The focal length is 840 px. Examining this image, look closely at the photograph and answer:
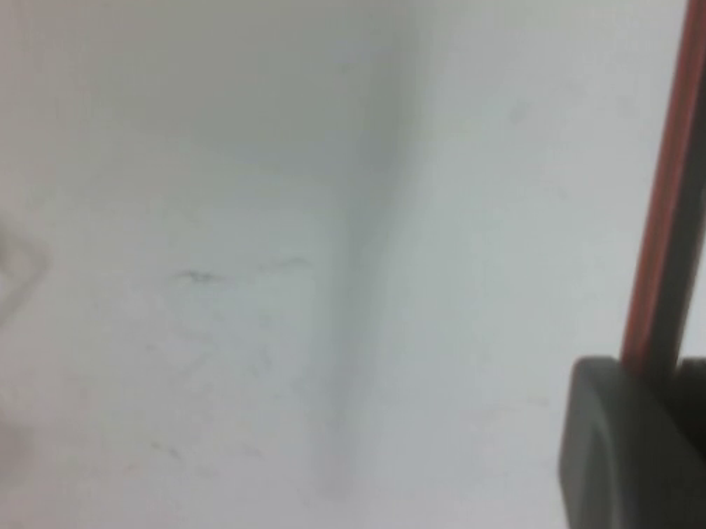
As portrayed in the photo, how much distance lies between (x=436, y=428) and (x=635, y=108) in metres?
0.083

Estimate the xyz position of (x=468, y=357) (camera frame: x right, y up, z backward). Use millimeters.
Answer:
(26, -21, -194)

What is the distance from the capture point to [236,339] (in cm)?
19.0

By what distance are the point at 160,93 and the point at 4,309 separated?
0.196ft

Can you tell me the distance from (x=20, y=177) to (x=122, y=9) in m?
0.042

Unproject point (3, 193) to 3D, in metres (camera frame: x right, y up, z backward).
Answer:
(-0.074, 0.015, -0.178)

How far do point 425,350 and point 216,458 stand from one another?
0.181 ft

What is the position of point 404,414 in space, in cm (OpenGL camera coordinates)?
(1.2, -3.5, -19.6)

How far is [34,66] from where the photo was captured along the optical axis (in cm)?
17.1

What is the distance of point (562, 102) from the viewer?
18.0 cm

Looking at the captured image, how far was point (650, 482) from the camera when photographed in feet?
0.259

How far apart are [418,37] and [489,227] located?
0.143 ft

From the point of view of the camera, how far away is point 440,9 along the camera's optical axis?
173 mm

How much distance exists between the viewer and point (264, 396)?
7.63 inches

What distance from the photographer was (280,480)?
7.86 inches

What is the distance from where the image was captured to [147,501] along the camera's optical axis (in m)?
0.199

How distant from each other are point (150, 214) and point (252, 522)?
78 millimetres

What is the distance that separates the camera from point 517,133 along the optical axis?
0.595 ft
